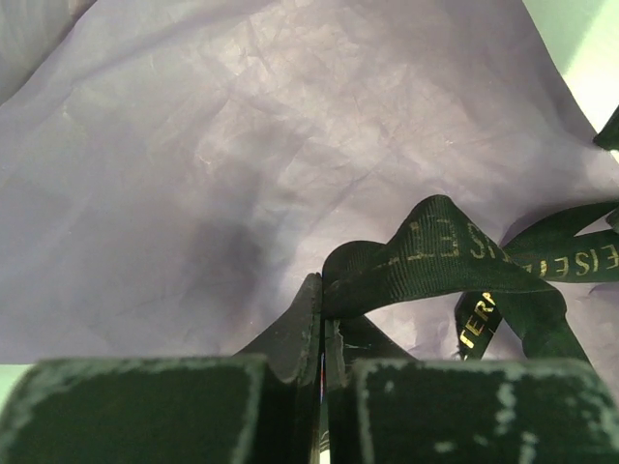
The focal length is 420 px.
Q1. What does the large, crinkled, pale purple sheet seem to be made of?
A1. Thin paper

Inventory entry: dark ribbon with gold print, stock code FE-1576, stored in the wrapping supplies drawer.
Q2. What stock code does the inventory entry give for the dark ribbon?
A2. The stock code for the dark ribbon is FE-1576.

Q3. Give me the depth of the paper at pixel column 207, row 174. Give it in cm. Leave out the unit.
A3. 19.1

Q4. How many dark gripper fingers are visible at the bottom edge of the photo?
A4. Two

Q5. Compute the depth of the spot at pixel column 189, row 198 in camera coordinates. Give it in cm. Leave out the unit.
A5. 19.4

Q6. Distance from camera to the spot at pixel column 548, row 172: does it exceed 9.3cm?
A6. Yes

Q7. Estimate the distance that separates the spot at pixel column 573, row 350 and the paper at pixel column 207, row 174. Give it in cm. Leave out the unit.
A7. 18.2

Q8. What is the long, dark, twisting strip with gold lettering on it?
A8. A ribbon

